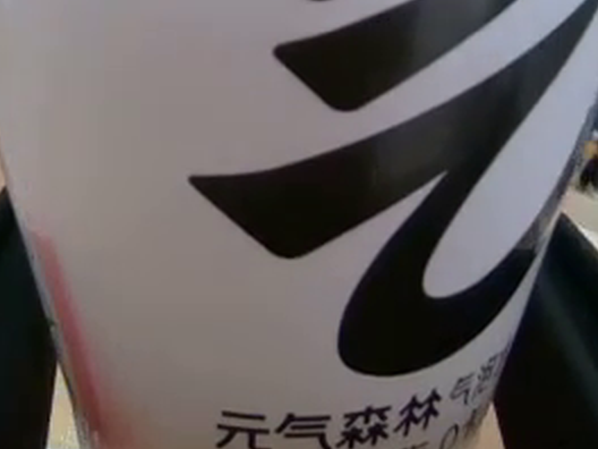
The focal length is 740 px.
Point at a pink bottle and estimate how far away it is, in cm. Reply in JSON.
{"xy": [304, 119], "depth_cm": 5.8}
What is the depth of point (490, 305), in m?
0.075
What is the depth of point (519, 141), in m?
0.065
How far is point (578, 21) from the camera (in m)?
0.062
